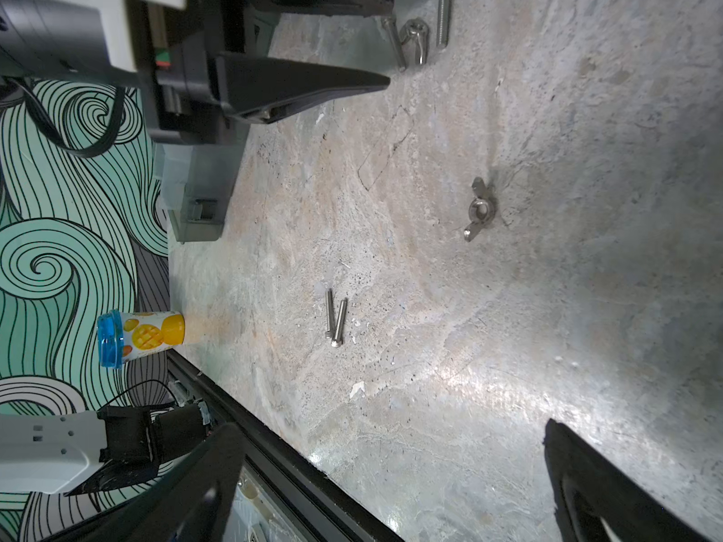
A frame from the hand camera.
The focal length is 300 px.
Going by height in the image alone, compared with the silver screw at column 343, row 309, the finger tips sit lower.
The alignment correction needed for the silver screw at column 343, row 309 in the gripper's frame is 3.3 cm left and 4.2 cm down.
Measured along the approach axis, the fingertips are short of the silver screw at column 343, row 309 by 13.2 cm.
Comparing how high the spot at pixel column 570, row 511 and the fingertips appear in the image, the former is lower.
